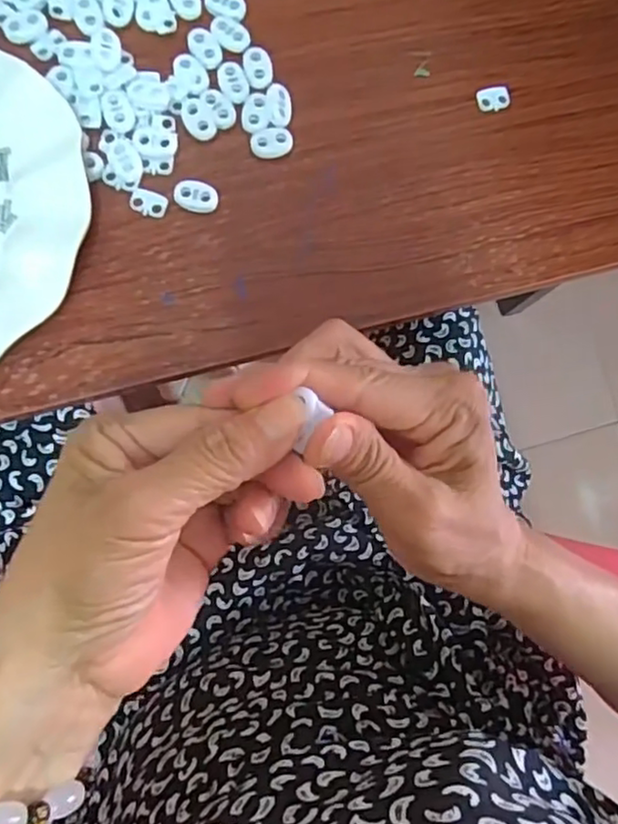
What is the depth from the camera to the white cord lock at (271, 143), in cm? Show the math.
Edge pixels: (249, 143), (293, 143)
Actual size across the line of sight ≈ 2.4 cm
Size in the image = 293 − 249 = 44 px
Focal length ≈ 640 px
Distance = focal length × actual size / size in the image = 640 × 2.4 / 44 = 34.9 cm
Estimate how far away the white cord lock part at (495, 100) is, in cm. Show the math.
Edge pixels: (475, 98), (510, 98)
Actual size across the line of sight ≈ 2.0 cm
Size in the image = 510 − 475 = 35 px
Distance = focal length × actual size / size in the image = 640 × 2.0 / 35 = 36.6 cm
